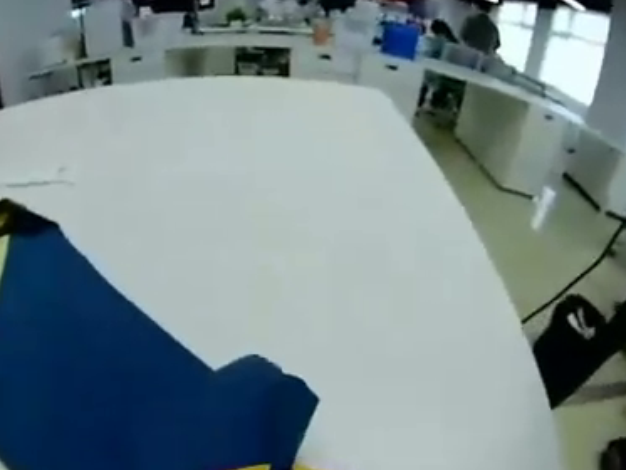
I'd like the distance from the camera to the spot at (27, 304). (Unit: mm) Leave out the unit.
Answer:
188
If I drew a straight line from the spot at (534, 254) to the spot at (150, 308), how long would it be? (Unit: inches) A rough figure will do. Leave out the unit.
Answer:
85
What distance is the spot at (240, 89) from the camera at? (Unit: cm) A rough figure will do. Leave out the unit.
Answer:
59
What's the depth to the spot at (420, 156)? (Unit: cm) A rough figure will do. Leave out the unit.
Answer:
43
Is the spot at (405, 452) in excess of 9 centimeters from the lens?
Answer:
Yes.
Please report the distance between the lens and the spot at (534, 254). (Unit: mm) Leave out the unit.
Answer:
1824
